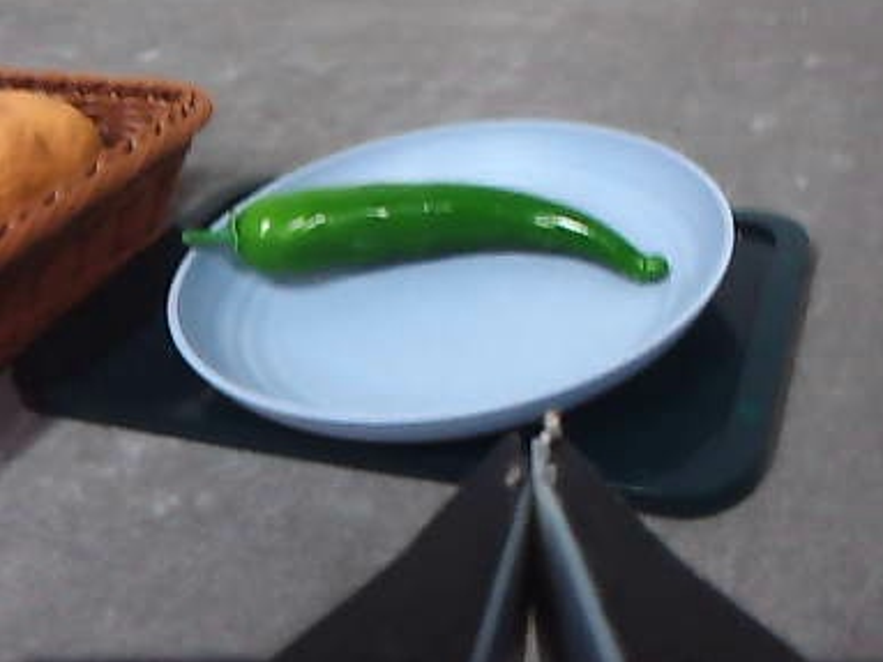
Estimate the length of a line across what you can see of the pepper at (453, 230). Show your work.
Real size ≈ 14.8 cm
Edges: (220, 226), (619, 234)
Size in pixels = sqrt((619 - 220)^2 + (234 - 226)^2) = 399 px
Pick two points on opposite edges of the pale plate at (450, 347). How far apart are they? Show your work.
Real size ≈ 19.0 cm
Edges: (172, 328), (731, 235)
Size in pixels = sqrt((731 - 172)^2 + (328 - 235)^2) = 567 px
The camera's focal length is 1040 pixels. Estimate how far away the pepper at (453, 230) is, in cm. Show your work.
Depth = focal length * real size / size in pixels = 1040 * 14.8 / 399 = 38.6 cm
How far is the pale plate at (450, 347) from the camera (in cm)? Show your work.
Depth = focal length * real size / size in pixels = 1040 * 19.0 / 567 = 34.9 cm
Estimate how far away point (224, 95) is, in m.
0.599
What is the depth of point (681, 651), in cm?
8.0
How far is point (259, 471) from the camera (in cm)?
32.7
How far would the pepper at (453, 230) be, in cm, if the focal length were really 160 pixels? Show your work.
Depth = focal length * real size / size in pixels = 160 * 14.8 / 399 = 5.9 cm
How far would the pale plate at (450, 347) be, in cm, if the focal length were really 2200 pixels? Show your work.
Depth = focal length * real size / size in pixels = 2200 * 19.0 / 567 = 73.7 cm
